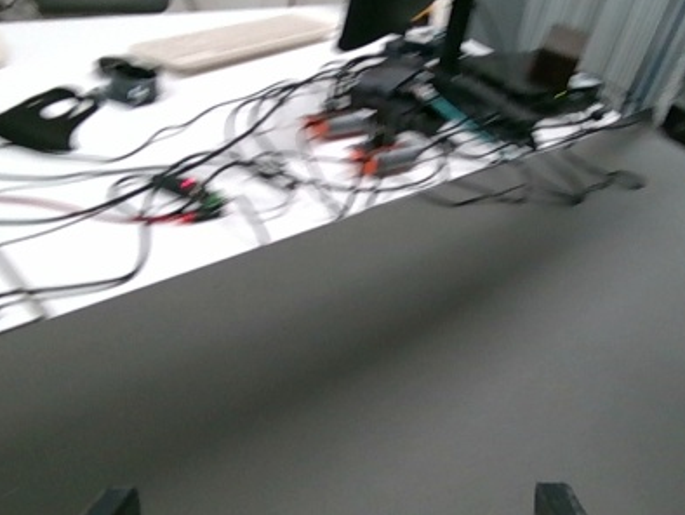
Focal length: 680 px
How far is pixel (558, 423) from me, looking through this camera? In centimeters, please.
The camera is 62.2 centimeters from pixel (558, 423).
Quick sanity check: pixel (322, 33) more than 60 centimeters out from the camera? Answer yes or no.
Yes
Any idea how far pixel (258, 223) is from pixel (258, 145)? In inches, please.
My estimate is 7.7 inches.
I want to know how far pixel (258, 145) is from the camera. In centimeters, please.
It's about 95.9 centimeters away.
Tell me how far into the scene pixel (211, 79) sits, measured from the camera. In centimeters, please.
It's about 111.3 centimeters away.
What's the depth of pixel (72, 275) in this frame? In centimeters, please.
The depth is 67.1 centimeters.
